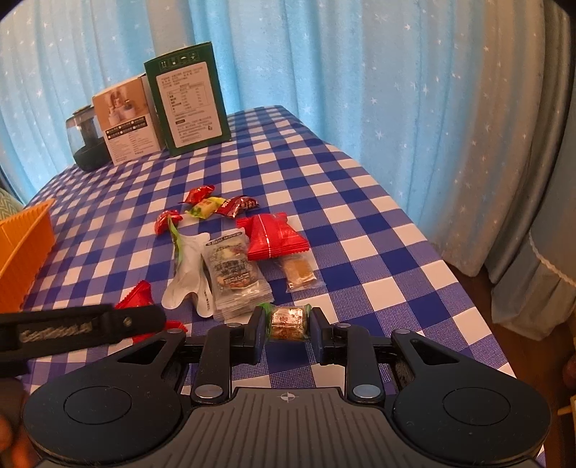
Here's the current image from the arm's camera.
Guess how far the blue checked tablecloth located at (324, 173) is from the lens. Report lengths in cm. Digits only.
34.9
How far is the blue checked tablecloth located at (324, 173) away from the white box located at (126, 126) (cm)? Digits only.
45.3
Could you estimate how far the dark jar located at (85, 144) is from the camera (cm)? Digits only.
50.1
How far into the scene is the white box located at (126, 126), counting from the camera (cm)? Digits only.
46.9
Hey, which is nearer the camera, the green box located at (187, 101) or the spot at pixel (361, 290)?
spot at pixel (361, 290)
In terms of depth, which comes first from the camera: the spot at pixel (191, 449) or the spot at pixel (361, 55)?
spot at pixel (191, 449)
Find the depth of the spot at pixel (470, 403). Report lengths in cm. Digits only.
4.5
